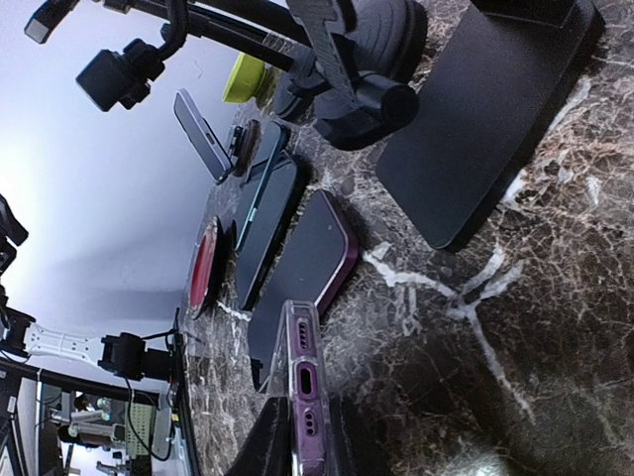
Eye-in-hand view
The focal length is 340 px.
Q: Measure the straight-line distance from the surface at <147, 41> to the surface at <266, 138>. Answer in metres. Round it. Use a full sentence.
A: The Euclidean distance from the surface at <147, 41> to the surface at <266, 138> measures 0.57 metres.
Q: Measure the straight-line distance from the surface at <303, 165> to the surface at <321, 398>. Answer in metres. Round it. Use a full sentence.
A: The Euclidean distance from the surface at <303, 165> to the surface at <321, 398> measures 0.22 metres.
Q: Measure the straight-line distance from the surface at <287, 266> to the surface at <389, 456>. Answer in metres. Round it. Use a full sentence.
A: The Euclidean distance from the surface at <287, 266> to the surface at <389, 456> measures 0.14 metres.
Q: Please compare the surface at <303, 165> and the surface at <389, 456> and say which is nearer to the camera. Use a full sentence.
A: In the comparison between the surface at <303, 165> and the surface at <389, 456>, the closer to the camera is the surface at <389, 456>.
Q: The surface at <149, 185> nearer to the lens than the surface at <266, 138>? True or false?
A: False.
